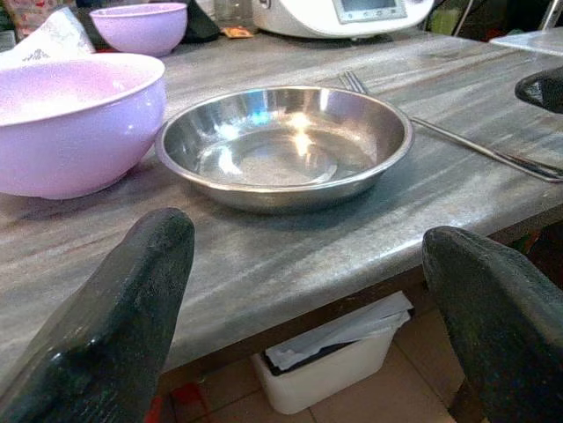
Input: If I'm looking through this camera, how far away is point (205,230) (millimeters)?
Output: about 187 mm
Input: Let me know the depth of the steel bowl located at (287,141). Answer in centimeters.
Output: about 25.7 cm
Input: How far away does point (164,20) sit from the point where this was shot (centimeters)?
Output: about 50.3 cm
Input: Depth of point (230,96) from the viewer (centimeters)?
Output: about 26.4 cm
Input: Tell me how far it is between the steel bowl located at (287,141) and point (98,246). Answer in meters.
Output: about 0.141 m
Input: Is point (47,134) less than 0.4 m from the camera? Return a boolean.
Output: true
